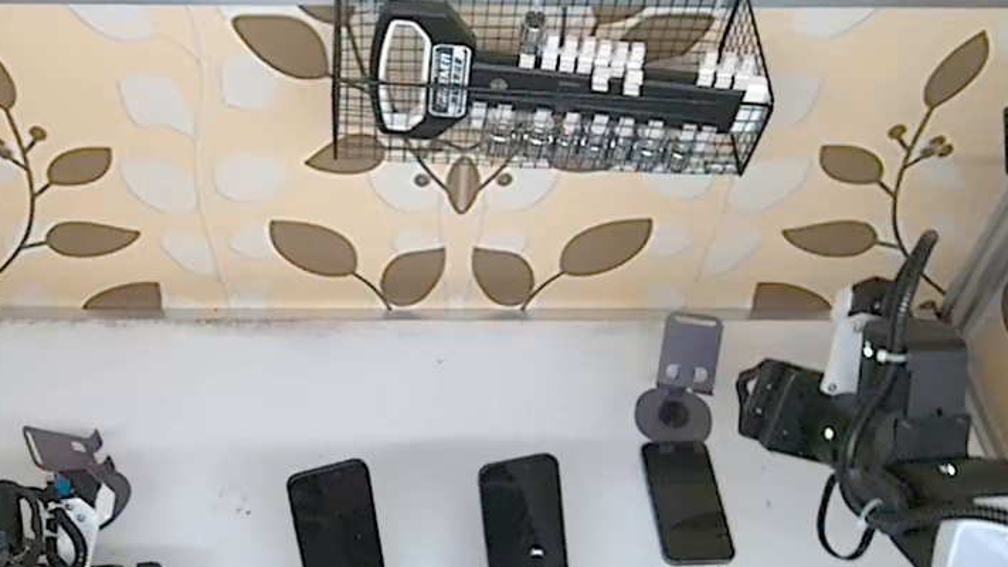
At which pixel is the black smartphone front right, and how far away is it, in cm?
(689, 506), 105.8 cm
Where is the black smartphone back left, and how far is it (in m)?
(338, 503), 0.875 m
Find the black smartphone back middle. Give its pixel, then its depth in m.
(518, 495), 0.880 m
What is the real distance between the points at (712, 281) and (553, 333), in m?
0.199
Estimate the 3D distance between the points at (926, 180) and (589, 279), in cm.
36.7
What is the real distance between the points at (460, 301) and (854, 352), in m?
0.607
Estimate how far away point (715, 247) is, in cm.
118.6
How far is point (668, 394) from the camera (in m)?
1.132
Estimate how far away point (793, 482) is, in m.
1.078
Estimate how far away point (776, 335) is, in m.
1.226
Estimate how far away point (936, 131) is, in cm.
106.4
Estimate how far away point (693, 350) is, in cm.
108.5
